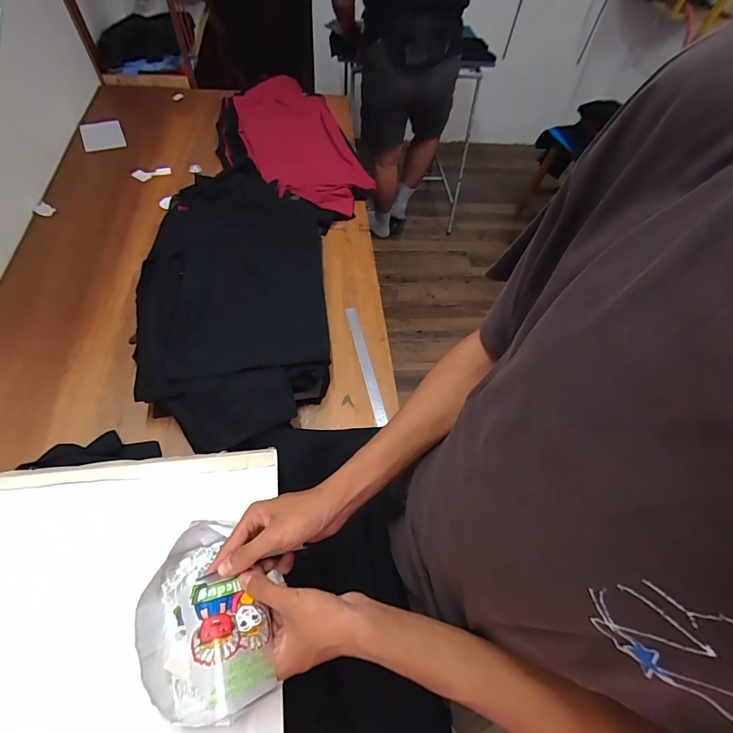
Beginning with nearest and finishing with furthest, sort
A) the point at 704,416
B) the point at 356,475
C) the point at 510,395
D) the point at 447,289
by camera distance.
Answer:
the point at 704,416 → the point at 510,395 → the point at 356,475 → the point at 447,289

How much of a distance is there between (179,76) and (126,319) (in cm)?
101.4

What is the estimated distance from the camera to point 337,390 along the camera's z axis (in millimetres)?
839

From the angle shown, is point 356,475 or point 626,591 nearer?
point 626,591

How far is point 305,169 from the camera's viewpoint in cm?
107.6

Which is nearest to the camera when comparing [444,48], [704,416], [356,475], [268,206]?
[704,416]

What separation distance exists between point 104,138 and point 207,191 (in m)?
0.530

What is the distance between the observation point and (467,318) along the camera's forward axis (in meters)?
2.009

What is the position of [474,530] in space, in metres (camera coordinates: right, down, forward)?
(0.088, 0.133, 0.315)

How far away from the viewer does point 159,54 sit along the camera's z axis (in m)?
1.308

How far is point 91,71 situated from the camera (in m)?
1.313

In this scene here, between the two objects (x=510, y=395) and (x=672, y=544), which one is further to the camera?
(x=510, y=395)

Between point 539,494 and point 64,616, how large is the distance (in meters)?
0.574

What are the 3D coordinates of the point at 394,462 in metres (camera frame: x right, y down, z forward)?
(0.032, 0.110, 0.441)

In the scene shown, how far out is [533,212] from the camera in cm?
258.5

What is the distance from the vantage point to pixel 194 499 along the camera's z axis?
552 mm

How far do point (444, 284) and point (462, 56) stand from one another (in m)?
1.010

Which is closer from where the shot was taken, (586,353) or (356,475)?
(586,353)

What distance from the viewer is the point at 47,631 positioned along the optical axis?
1.514ft

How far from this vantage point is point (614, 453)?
0.215m

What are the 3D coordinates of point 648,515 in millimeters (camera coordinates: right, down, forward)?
(144, 76, 197)

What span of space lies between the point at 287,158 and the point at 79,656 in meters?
1.099

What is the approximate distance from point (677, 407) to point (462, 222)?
7.970ft
